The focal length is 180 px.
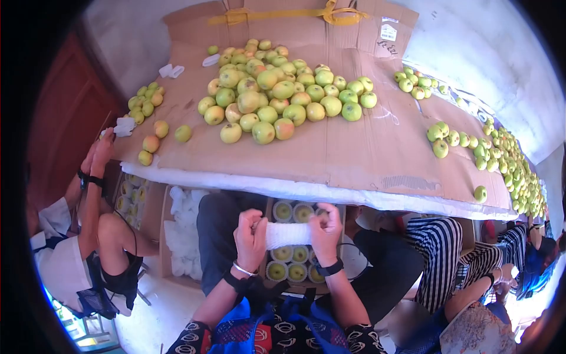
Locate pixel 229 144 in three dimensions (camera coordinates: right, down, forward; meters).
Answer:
(-0.202, -0.110, 0.479)

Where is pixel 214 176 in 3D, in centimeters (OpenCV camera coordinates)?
(-23.0, -1.6, 44.8)

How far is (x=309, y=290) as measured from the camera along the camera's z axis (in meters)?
0.47

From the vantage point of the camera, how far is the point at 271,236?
344 millimetres

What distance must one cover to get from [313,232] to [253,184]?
7.68 inches

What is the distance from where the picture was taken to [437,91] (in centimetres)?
69.9

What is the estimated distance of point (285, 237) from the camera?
1.159 ft

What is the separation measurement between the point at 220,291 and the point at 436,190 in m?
0.65

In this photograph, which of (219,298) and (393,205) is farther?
(393,205)

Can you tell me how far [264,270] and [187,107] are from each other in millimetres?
674

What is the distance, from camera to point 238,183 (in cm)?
44.7

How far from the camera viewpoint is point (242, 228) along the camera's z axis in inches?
12.07

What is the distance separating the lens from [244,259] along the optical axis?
0.32 metres

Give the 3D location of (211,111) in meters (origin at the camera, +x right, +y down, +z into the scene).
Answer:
(-0.265, -0.213, 0.465)

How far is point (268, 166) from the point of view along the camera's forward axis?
463mm

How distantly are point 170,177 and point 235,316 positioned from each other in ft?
1.39

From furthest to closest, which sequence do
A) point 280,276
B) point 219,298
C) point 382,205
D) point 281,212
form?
point 281,212
point 280,276
point 382,205
point 219,298

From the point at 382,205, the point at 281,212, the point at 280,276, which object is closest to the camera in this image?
the point at 382,205

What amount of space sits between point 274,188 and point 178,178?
0.959ft

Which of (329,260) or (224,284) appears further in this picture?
(329,260)

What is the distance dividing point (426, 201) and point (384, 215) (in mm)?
395

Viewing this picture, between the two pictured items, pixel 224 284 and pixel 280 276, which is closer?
pixel 224 284

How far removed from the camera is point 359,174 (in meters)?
0.46
